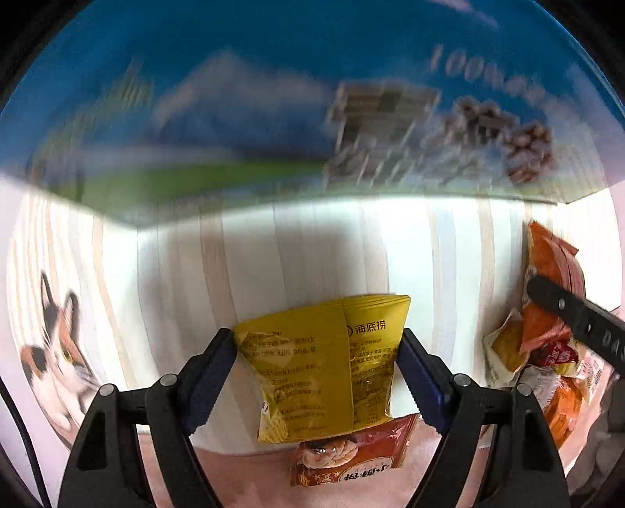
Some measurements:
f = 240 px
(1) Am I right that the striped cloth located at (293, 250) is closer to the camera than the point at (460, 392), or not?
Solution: no
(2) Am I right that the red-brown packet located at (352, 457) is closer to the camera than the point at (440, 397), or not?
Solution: no
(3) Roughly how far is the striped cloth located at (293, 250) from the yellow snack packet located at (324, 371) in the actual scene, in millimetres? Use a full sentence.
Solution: As the crow flies, the striped cloth located at (293, 250) to the yellow snack packet located at (324, 371) is 53 millimetres.
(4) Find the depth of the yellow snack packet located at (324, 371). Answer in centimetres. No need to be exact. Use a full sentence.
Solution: The z-distance from the camera to the yellow snack packet located at (324, 371) is 9 centimetres.
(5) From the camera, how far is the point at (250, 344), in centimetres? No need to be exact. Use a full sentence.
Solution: From the lens, the point at (250, 344) is about 10 centimetres away.
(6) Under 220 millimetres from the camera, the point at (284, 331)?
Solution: yes
